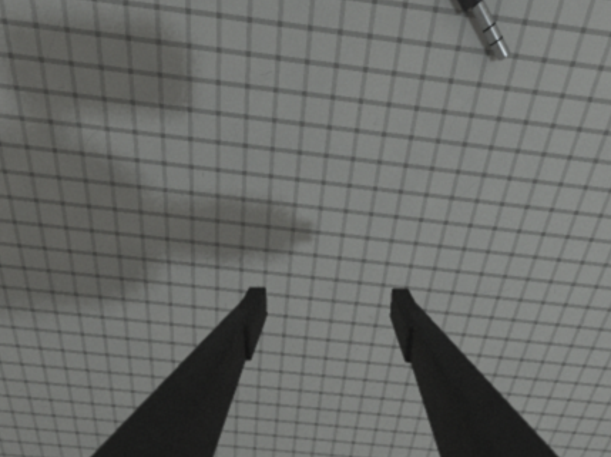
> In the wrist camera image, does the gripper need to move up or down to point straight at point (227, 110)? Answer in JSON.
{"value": "up"}
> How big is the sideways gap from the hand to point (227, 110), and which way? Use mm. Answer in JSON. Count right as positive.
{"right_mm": -57}
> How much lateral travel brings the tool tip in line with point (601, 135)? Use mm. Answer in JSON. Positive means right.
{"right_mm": 155}
